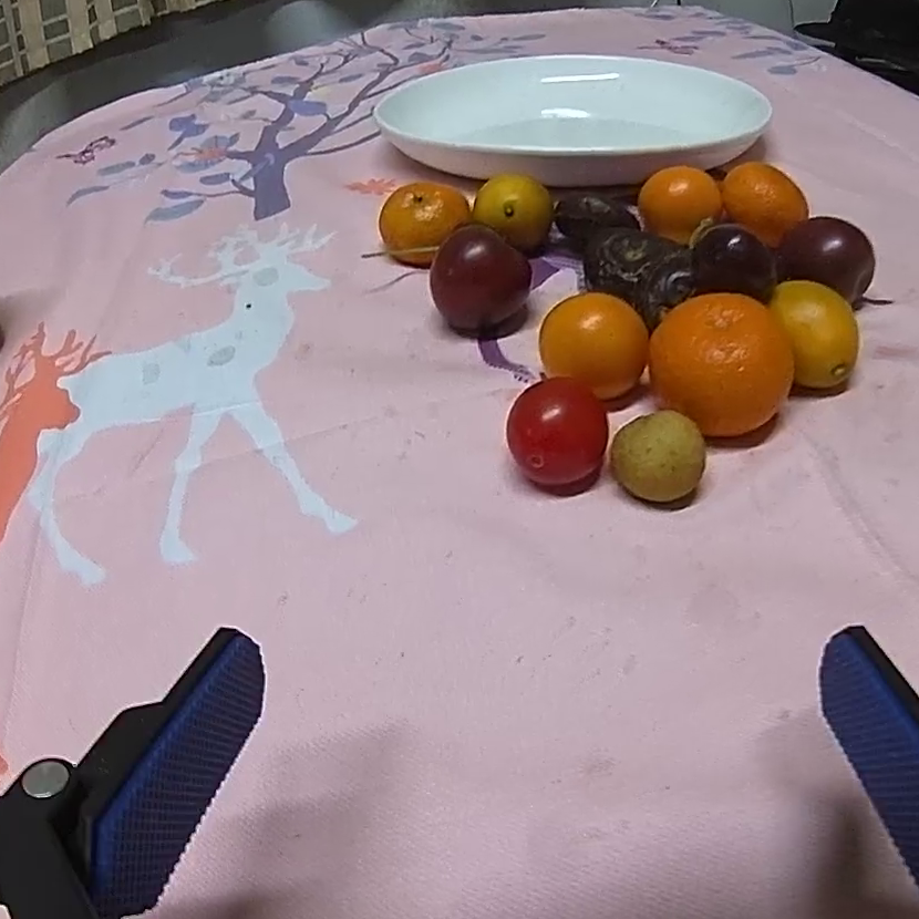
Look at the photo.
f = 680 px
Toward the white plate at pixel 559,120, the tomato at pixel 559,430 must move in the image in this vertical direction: up.
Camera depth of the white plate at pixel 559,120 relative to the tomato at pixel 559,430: farther.
